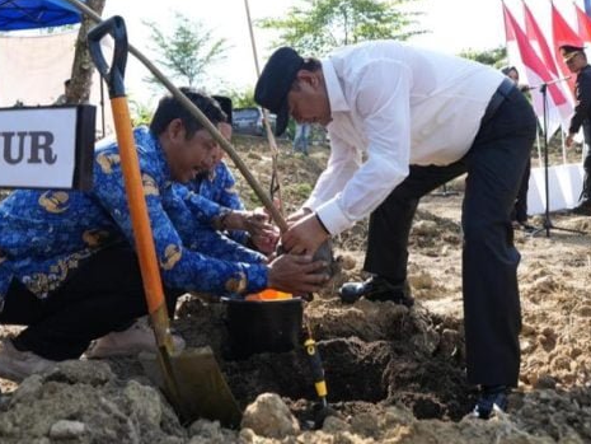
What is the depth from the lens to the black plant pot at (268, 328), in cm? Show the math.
Edge pixels: (225, 327), (302, 327)
Physical span across the line of sight ≈ 31.1 cm
Span in the image = 302 - 225 = 77 px
Focal length ≈ 780 px
Distance = focal length · physical span / span in the image = 780 · 31.1 / 77 = 315.0 cm
